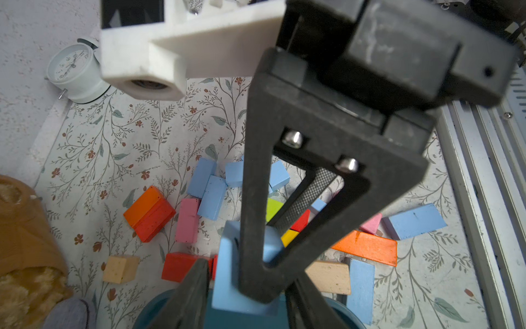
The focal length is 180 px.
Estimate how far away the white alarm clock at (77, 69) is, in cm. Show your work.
Physical size ≈ 12.3 cm
Edges: (64, 48), (95, 99)
Size in pixels = √((95 − 64)² + (99 − 48)²) = 60 px
Depth = focal length × physical size ÷ size in pixels = 180 × 12.3 ÷ 60 = 36.9 cm
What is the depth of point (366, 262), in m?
0.234
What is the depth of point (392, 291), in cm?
22.1
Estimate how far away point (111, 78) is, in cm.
7.4
